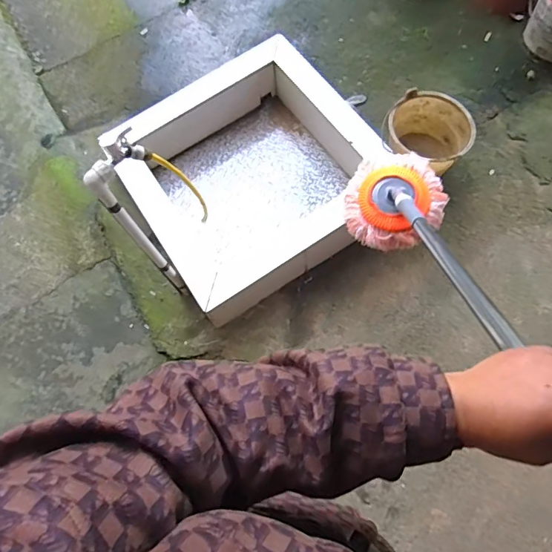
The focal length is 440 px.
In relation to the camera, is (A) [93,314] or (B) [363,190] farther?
(A) [93,314]

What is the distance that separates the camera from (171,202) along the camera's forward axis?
1.54m

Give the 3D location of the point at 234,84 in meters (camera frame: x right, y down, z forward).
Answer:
(-0.143, -0.665, 1.536)

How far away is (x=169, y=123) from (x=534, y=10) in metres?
1.43

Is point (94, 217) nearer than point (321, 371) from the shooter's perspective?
No

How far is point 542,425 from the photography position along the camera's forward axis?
11.58 inches

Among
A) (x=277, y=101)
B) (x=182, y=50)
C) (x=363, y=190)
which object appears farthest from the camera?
(x=182, y=50)

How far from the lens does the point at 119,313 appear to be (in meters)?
1.41

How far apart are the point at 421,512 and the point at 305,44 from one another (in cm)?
176.0

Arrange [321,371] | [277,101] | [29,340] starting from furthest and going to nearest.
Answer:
[277,101] → [29,340] → [321,371]

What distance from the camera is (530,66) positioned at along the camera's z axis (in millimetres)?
1727

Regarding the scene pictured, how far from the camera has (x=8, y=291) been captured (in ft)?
4.76

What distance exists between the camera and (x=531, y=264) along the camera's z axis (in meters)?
1.43

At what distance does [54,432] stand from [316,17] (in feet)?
6.84

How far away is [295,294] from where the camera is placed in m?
1.42

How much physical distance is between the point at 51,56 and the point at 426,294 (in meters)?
1.87

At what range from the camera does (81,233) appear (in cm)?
153.3

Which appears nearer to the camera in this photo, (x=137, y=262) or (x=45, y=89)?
(x=137, y=262)

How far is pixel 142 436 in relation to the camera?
251mm

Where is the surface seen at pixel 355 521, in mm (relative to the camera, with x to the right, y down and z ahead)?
(70, 217, 392)

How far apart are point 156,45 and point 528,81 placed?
1.52 metres

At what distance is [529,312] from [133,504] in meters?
1.42

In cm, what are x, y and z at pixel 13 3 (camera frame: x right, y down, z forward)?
(-124.1, -129.0, 209.8)
